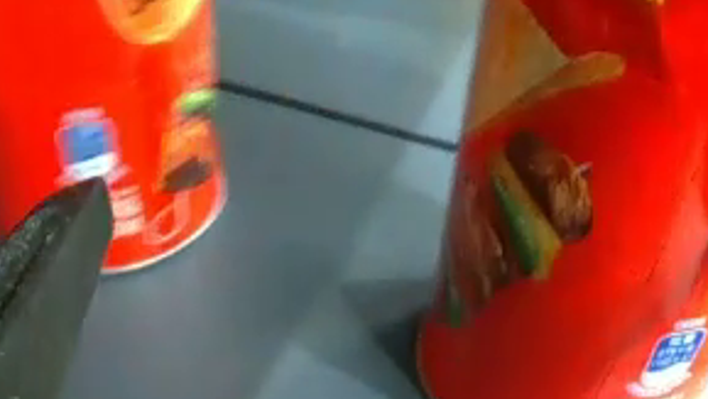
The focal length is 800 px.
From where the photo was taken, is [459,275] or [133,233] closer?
[459,275]

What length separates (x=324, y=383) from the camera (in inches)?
7.43

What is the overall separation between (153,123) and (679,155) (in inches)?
4.73

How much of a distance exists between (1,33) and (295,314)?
94mm

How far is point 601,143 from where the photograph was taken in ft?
0.40

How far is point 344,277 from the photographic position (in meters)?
0.22

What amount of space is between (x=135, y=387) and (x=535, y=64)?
0.12 meters

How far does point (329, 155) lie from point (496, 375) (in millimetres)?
119

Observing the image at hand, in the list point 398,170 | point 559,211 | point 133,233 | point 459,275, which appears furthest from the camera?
point 398,170

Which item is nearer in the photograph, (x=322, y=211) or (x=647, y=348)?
(x=647, y=348)

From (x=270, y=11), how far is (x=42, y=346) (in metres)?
0.26

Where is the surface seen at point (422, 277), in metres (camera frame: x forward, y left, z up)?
(0.219, -0.019, -0.022)

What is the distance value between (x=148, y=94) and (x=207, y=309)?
0.186 ft

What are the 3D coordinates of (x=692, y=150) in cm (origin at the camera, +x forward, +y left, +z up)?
(11.7, -5.0, 0.7)

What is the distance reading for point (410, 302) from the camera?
21.2cm

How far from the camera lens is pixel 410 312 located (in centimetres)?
20.9

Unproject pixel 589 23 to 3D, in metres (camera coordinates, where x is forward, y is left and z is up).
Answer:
(0.116, -0.034, 0.025)

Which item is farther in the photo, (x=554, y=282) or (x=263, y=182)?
(x=263, y=182)

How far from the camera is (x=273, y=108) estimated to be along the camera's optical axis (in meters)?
0.28

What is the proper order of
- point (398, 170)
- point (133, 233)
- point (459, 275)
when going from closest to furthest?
point (459, 275), point (133, 233), point (398, 170)

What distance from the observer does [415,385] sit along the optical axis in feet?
0.62

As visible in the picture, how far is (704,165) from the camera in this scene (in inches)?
4.66

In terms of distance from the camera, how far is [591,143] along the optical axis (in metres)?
0.12
